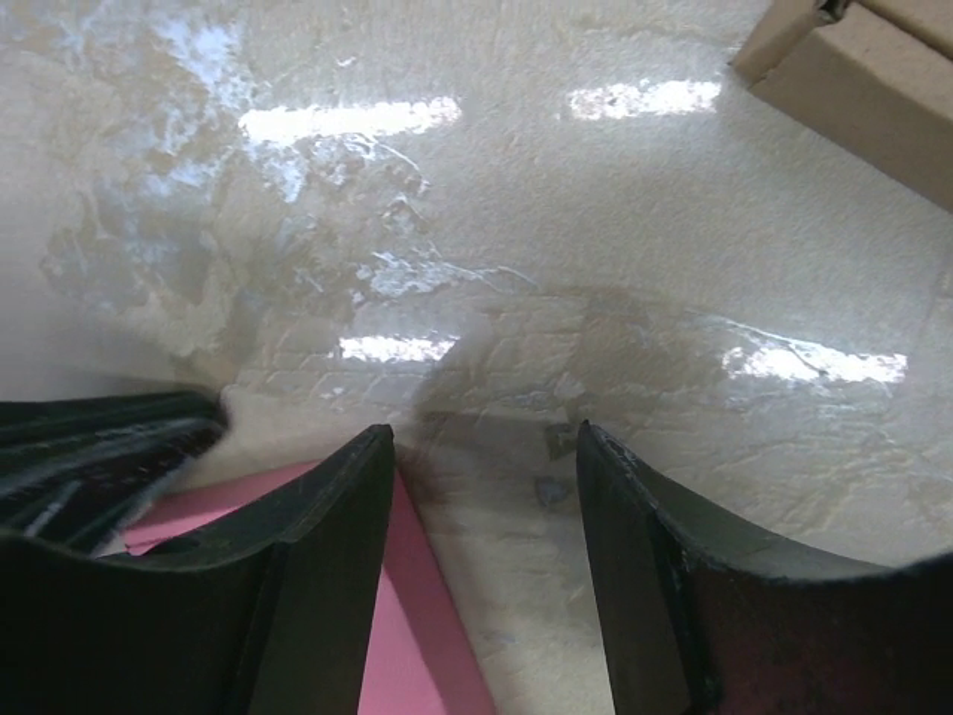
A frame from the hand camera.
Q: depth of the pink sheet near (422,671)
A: Its depth is about 15.6 cm.
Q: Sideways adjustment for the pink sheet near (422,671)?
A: Just about 1.6 cm left.
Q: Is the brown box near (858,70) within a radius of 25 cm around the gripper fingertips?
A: Yep
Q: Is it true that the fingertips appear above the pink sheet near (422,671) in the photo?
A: Yep.
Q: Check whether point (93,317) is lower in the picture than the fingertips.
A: Nope.
